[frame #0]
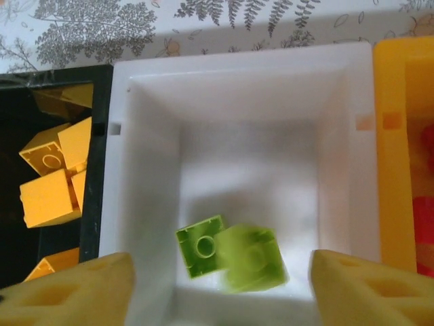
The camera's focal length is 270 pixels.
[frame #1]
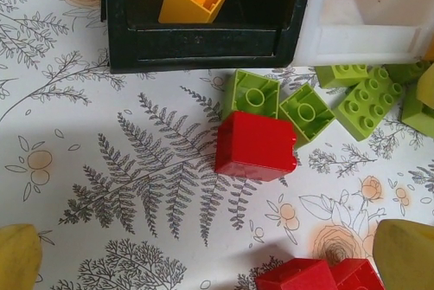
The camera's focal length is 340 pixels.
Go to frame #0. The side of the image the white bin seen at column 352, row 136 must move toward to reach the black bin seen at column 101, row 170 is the left.
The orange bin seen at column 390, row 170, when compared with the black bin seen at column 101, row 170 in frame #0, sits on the right.
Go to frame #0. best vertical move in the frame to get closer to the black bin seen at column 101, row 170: up
